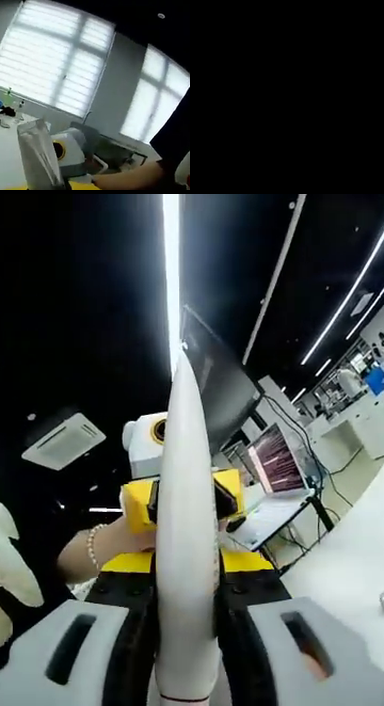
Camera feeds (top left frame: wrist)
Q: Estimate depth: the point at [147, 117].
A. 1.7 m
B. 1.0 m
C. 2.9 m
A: C
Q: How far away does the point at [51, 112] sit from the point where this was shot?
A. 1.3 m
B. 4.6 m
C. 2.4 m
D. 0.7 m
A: C
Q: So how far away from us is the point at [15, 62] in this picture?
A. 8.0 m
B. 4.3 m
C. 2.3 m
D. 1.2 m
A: C
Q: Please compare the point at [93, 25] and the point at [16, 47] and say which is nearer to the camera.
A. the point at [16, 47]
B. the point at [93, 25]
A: A
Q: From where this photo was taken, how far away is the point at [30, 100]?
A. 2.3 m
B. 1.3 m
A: A
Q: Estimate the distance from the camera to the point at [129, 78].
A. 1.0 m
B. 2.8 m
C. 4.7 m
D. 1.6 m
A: B
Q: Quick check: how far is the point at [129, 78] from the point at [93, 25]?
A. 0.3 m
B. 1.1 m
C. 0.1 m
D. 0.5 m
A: B
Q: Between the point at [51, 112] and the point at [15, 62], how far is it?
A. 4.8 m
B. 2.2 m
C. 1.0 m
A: C
